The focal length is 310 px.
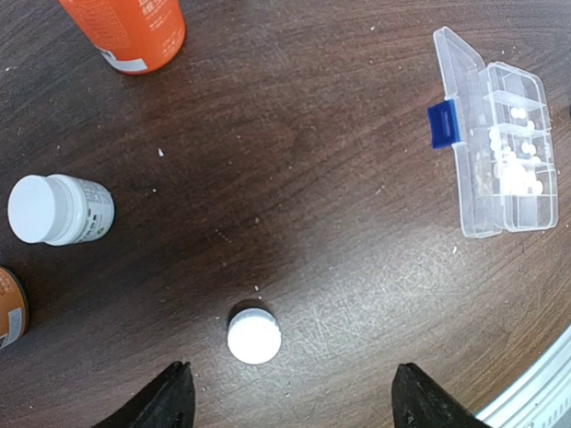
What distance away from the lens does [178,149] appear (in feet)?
0.54

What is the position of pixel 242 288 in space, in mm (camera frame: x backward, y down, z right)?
(-169, 42, -24)

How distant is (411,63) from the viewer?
0.18m

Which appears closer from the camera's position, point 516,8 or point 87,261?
point 87,261

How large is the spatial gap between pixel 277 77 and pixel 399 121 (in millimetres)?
81

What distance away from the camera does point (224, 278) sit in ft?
0.55

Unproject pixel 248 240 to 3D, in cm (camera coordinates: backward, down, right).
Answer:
(-17.0, 1.5, -2.1)

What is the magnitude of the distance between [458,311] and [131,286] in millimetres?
214

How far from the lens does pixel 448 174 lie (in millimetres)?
188

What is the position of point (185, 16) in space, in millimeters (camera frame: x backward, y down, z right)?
(-166, -128, -65)

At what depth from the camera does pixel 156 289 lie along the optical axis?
0.16 metres

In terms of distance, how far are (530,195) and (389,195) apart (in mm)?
125

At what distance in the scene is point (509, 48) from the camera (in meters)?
0.20

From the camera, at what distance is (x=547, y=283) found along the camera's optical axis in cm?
20.2

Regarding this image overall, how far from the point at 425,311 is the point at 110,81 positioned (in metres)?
0.25

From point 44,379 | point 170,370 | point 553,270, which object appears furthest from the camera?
point 553,270

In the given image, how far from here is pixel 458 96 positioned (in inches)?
5.83

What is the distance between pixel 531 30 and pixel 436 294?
28.4cm

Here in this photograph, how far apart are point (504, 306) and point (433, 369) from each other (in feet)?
0.25

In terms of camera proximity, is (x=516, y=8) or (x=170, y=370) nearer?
(x=170, y=370)

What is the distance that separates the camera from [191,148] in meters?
0.17

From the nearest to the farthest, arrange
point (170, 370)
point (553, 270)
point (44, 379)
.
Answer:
point (170, 370)
point (44, 379)
point (553, 270)
